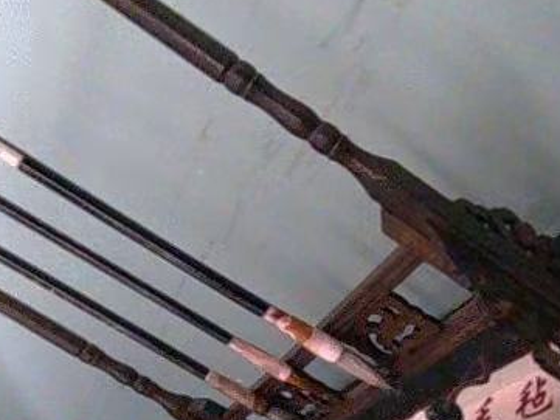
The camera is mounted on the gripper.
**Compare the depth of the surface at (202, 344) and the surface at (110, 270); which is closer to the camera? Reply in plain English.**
Of the surface at (202, 344) and the surface at (110, 270), the camera is closer to the surface at (110, 270).

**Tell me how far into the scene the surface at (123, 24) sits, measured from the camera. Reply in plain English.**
The z-distance from the camera to the surface at (123, 24) is 38.6 centimeters.

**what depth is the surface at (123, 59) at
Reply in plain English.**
The surface at (123, 59) has a depth from the camera of 40.3 centimeters.

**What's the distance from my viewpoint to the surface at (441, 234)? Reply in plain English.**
The surface at (441, 234) sits 24.5 centimeters from the camera.

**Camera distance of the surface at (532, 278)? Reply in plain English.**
Seen from the camera, the surface at (532, 278) lies at a depth of 25.2 centimeters.

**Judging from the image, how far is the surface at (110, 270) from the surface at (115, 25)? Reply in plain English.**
The direct distance between the surface at (110, 270) and the surface at (115, 25) works out to 15.3 centimeters.

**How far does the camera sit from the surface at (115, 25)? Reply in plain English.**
The depth at the surface at (115, 25) is 38.9 centimeters.

